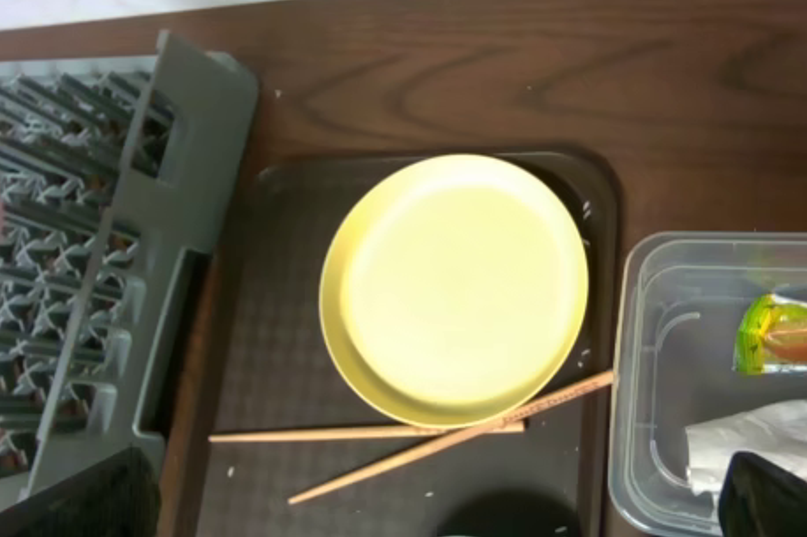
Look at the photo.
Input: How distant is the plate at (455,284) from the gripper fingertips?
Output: 0.305 m
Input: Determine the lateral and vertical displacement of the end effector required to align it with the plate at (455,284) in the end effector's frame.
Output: 0.014 m right; 0.089 m down
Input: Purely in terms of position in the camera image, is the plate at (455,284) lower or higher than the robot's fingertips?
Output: higher
